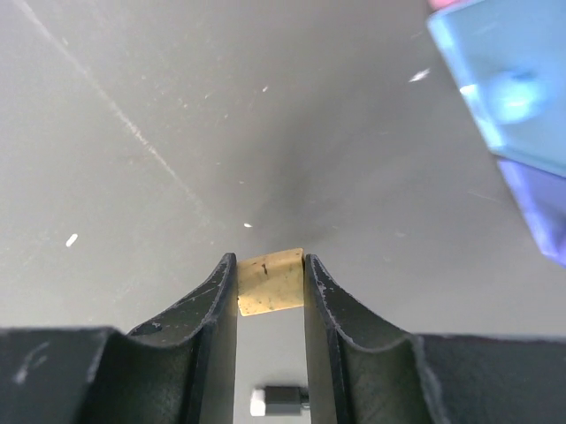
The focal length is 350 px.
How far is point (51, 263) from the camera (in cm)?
17.9
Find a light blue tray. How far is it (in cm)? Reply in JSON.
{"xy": [501, 48], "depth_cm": 11.8}
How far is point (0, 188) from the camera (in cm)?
16.4
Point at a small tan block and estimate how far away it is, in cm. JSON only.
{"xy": [270, 278], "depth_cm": 14.1}
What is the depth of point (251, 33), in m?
0.146
